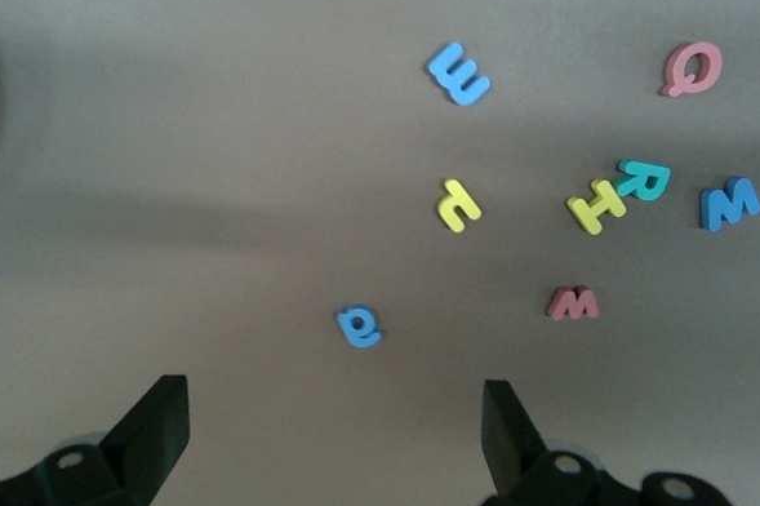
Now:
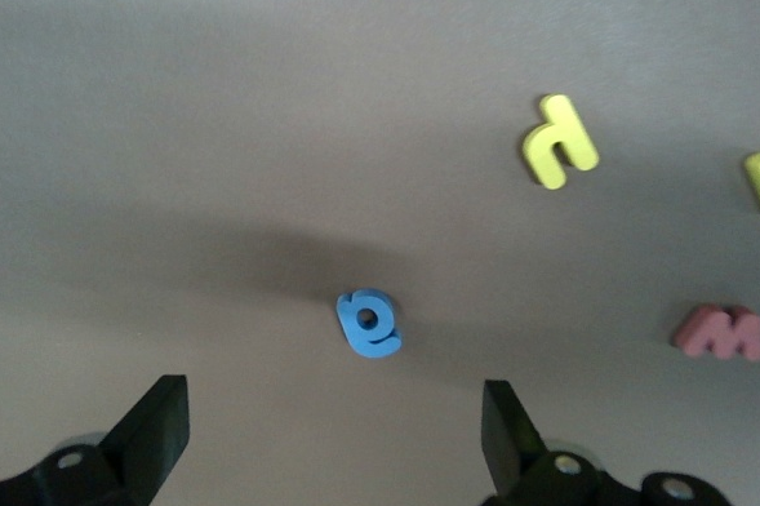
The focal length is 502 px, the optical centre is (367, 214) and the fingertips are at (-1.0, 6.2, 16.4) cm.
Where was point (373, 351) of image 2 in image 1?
[363, 343]
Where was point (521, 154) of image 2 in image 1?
[437, 213]
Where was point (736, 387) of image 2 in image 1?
[589, 335]
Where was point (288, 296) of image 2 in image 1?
[305, 314]
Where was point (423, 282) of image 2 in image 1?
[390, 295]
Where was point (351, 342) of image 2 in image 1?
[348, 339]
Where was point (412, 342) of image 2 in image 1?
[387, 334]
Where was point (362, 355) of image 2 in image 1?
[355, 346]
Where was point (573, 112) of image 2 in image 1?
[463, 188]
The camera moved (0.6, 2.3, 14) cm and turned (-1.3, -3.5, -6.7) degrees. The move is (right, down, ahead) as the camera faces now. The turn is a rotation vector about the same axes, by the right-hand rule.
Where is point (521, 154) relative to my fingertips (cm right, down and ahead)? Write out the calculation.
Match in image 1: (437, 213)
Lens distortion: small
Without the rotation = (437, 213) rotated by (1.3, 3.5, 6.7) degrees = (469, 212)
Disparity in y = 212 − 154 = 58 px
Pixels from centre = 212 − 214 = -2 px
Depth = (focal length × move down − pixels from centre × move ahead) ÷ disparity = (502 × 2.3 − (-2) × 14) ÷ 58 = (1154.6 − (-28)) ÷ 58 = 1182.6 ÷ 58 = 20.4 cm
Right of the camera = (x − centre x) × depth ÷ focal length = (521 − 367) × 20.4 ÷ 502 = 6.3 cm
Down from the camera = (y − centre y) × depth ÷ focal length = (154 − 214) × 20.4 ÷ 502 = -2.4 cm
Offset = (right, down, depth) − fingertips = (6.3, -2.4, 20.4) − (-1.0, 6.2, 16.4) = (7.3, -8.6, 4.0) cm
Between the fingers? no
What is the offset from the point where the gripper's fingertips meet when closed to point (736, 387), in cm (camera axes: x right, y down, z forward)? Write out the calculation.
Match in image 1: (589, 335)
Lens distortion: small
Without the rotation = (589, 335) rotated by (1.3, 3.5, 6.7) degrees = (610, 354)
Disparity in x = 610 − 736 = -126 px
Pixels from centre = 610 − 367 = 243 px
Depth = (focal length × move right − pixels from centre × move ahead) ÷ disparity = (502 × 0.6 − 243 × 14) ÷ (-126) = (301.2 − 3402) ÷ (-126) = -3100.8 ÷ (-126) = 24.6 cm
Right of the camera ≈ 18.3 cm
Down from the camera ≈ 8.6 cm
Offset = (right, down, depth) − fingertips = (18.3, 8.6, 24.6) − (-1.0, 6.2, 16.4) = (19.3, 2.4, 8.2) cm
Between the fingers? no
